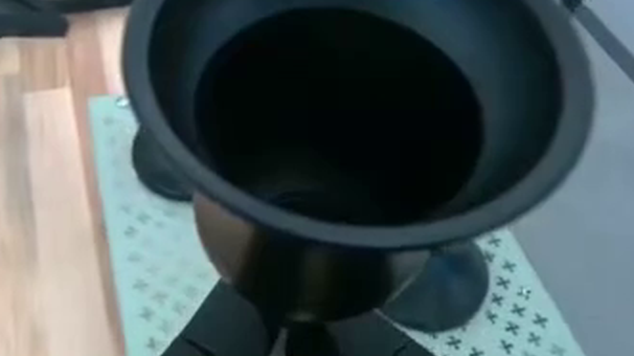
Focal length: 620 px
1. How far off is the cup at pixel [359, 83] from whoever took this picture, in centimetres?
9.1 cm
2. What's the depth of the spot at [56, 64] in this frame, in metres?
0.565 m
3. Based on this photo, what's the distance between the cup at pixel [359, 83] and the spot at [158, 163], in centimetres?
26.6 cm
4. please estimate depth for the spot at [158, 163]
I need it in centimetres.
33.9 cm
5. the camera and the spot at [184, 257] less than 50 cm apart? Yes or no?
yes
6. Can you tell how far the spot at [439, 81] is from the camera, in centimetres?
8.6 cm
